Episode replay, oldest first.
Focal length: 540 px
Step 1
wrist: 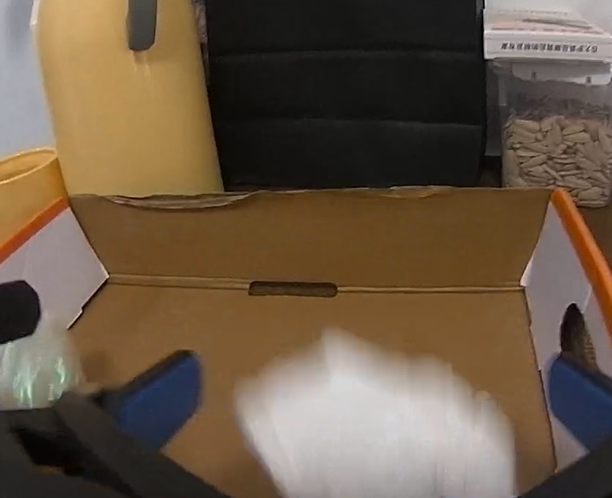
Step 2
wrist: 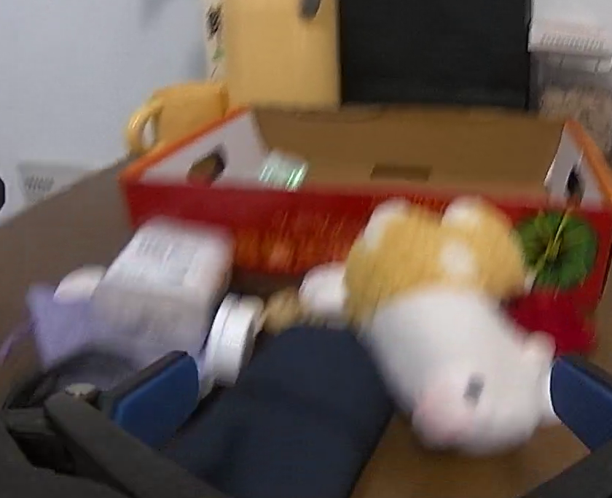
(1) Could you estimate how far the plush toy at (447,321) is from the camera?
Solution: Around 212 mm.
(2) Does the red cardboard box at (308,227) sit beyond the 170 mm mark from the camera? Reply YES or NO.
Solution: YES
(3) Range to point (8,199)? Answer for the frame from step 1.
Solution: Roughly 411 mm.
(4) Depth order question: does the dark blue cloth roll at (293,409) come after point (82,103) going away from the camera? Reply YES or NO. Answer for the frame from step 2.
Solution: NO
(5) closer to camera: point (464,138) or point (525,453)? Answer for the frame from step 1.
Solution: That's point (525,453).
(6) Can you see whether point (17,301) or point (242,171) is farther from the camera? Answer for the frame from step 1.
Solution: It's point (242,171).
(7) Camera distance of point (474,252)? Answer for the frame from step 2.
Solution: I'd estimate 240 mm.
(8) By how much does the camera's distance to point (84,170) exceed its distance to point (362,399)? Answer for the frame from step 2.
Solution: Depth difference is 959 mm.
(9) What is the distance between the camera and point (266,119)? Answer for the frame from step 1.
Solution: Roughly 495 mm from the viewpoint.
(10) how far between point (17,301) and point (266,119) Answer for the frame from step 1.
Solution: roughly 366 mm
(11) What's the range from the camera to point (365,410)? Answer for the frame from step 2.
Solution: I'd say 220 mm.
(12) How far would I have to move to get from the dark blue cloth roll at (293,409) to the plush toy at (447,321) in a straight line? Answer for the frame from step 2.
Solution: About 73 mm.
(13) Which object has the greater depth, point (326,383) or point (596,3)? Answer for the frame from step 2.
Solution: I'd go with point (596,3).
